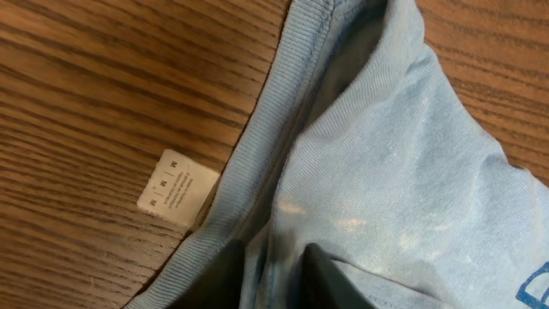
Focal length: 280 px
If this photo were placed immediately to the left of another photo, would the small tag located at (182,181) be closer to the join than to this photo's outer edge?
a) yes
b) no
Answer: b)
Stitching this image onto the left end of a panorama, would the small tag located at (182,181) sit nearer the stitch line than the far edge?
a) yes
b) no
Answer: b)
